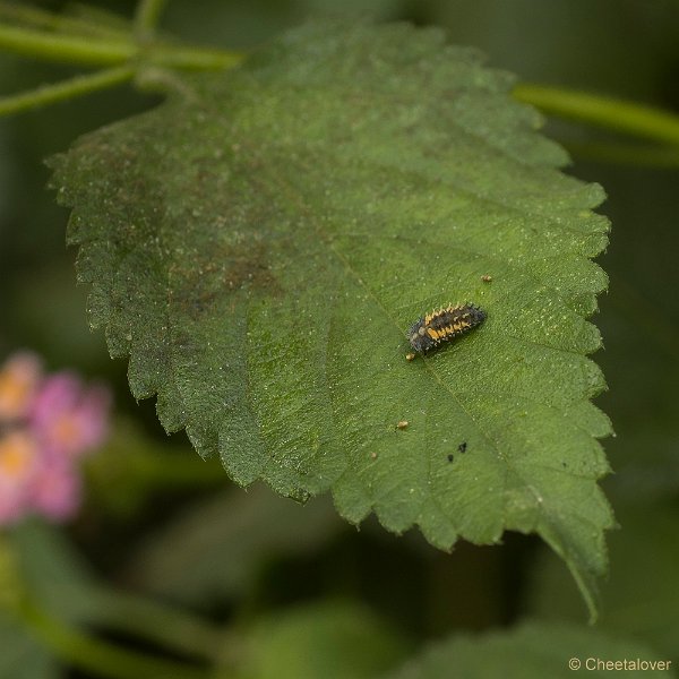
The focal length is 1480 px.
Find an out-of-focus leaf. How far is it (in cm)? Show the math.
Position in the image: (530, 654)
Endpoints: (385, 677), (665, 659)
Size in pixels = √((665 - 385)² + (677 - 659)²) = 281 px
Physical size ≈ 2.8 cm
Distance = focal length × physical size / size in pixels = 1480 × 2.8 / 281 = 14.7 cm
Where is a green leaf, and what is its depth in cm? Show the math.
Position in the image: (337, 277)
Endpoints: (147, 114), (609, 508)
Size in pixels = √((609 - 147)² + (508 - 114)²) = 607 px
Physical size ≈ 4.9 cm
Distance = focal length × physical size / size in pixels = 1480 × 4.9 / 607 = 11.9 cm
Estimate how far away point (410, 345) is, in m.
0.11
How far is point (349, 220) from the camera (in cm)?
12.2
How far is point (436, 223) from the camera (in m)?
0.12
